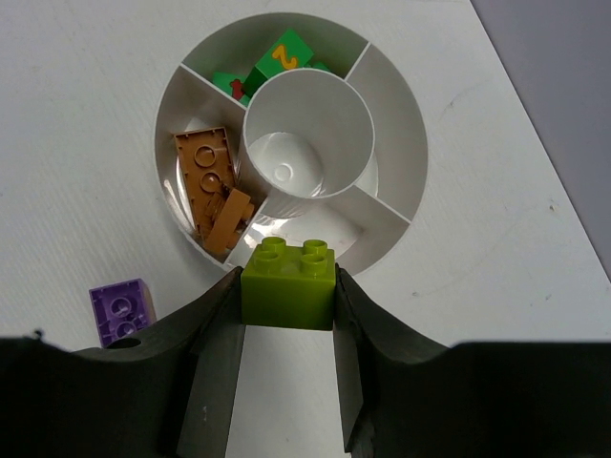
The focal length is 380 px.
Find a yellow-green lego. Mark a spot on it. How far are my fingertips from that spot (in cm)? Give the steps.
Where the fingertips would meet: at (289, 276), depth ≈ 14.9 cm
Yellow-green lego: at (287, 281), depth ≈ 12.2 cm
Ahead = object depth - fingertip depth = 12.2 - 14.9 = -2.7 cm
Right of the fingertips ≈ 0.0 cm
Down from the fingertips ≈ -0.2 cm
Straight-line distance = sqrt(ahead^2 + right^2 + down^2) = sqrt((-2.7)^2 + 0.0^2 + (-0.2)^2) = 2.7 cm
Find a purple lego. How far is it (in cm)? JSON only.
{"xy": [124, 310], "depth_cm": 24.2}
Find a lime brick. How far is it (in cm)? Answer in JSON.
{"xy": [289, 52], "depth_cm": 20.1}
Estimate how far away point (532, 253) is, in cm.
33.2
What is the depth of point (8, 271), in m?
0.247
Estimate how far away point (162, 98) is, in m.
0.182
